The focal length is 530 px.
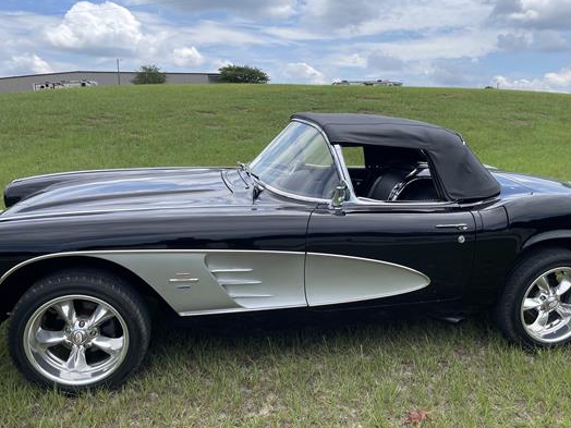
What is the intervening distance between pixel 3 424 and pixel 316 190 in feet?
6.85

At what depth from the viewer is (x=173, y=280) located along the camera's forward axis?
287cm

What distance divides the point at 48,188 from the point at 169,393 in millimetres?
1972

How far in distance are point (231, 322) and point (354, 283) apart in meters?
0.75

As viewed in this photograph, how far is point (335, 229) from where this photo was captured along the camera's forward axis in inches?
118

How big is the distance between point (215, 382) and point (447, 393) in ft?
4.35

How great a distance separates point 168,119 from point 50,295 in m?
15.9

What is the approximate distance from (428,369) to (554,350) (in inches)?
35.1

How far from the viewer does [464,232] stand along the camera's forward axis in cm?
315

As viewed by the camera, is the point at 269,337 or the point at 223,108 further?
the point at 223,108

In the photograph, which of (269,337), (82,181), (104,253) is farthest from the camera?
(82,181)

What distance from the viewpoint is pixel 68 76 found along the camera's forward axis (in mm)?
74466

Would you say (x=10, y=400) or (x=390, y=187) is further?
(x=390, y=187)

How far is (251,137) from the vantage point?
1550cm

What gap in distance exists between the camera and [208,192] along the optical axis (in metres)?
3.50

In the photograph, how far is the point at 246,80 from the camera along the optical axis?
68.6 m

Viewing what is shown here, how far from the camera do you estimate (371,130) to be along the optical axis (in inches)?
134

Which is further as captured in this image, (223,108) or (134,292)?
(223,108)

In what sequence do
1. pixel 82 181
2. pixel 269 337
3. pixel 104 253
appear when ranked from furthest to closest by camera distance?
pixel 82 181
pixel 269 337
pixel 104 253

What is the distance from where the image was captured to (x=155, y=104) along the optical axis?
21302mm

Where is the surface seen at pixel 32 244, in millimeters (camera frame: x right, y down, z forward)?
(-1298, 158, 2754)

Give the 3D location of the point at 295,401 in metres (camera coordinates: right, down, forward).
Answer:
(0.06, 1.03, 2.86)

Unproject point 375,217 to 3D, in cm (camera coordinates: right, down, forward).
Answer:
(53, 2, 309)
